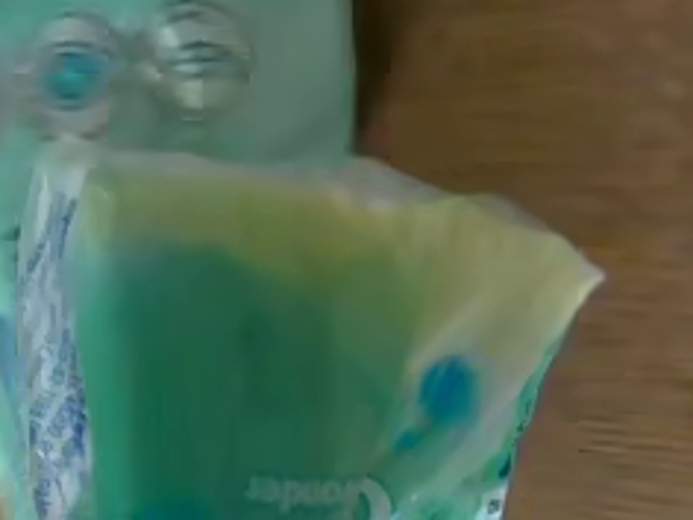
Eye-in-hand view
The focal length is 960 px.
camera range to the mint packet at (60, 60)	0.11 m
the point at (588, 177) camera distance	0.14 m
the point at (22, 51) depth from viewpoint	0.11 m
